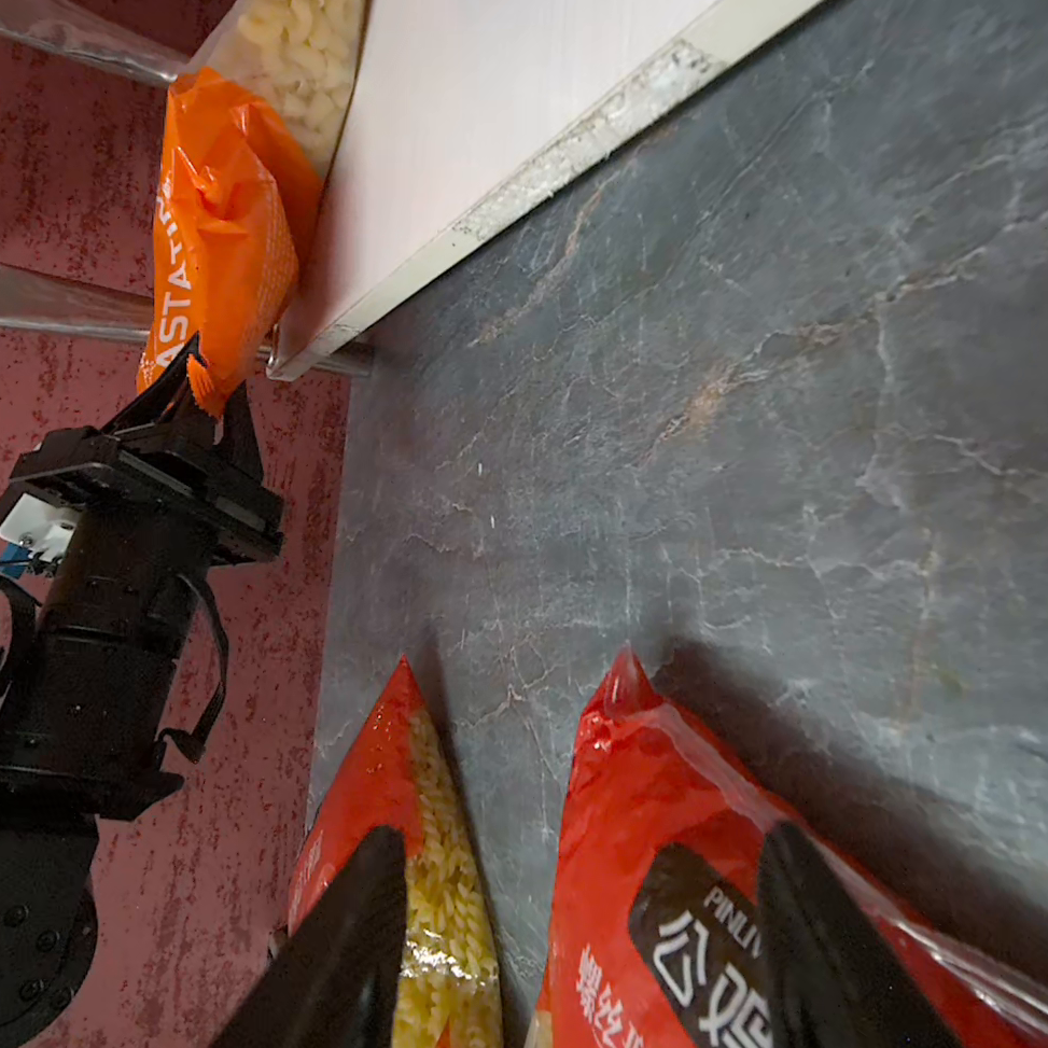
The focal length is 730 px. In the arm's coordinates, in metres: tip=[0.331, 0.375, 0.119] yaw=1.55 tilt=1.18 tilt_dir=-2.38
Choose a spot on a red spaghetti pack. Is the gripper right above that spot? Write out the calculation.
Red spaghetti pack: at (651, 1038)
Spot straight below the gripper: (997, 786)
Error right in the image ~ -0.054 m
Error up in the image ~ -0.050 m
Image right, in the arm's axes = (cos(yaw), sin(yaw)) = (cos(1.55), sin(1.55)) = (0.021, 1.000)
Image up, in the arm's axes = (-sin(yaw), cos(yaw)) = (-1.000, 0.021)
Move = error right * image right + error up * image up = -0.054 * (0.021, 1.000) + (-0.050) * (-1.000, 0.021) = (0.049, -0.055) m
Target = tip + move = (0.331, 0.375) + (0.049, -0.055) = (0.380, 0.320) m
Length of the move = sqrt(0.049**2 + (-0.055)**2) = 0.074 m
Lined up (within 0.02 m)? 0.074 >= 0.02, so no
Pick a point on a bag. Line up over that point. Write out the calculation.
Bag: at (392, 786)
Spot straight below the gripper: (997, 786)
Error right in the image ~ -0.250 m
Error up in the image ~ -0.031 m
Image right, in the arm's axes = (cos(yaw), sin(yaw)) = (cos(1.55), sin(1.55)) = (0.021, 1.000)
Image up, in the arm's axes = (-sin(yaw), cos(yaw)) = (-1.000, 0.021)
Move = error right * image right + error up * image up = -0.250 * (0.021, 1.000) + (-0.031) * (-1.000, 0.021) = (0.026, -0.251) m
Target = tip + move = (0.331, 0.375) + (0.026, -0.251) = (0.357, 0.124) m
Length of the move = sqrt(0.026**2 + (-0.251)**2) = 0.252 m
Already lined up (within 0.02 m)? 0.252 >= 0.02, so no
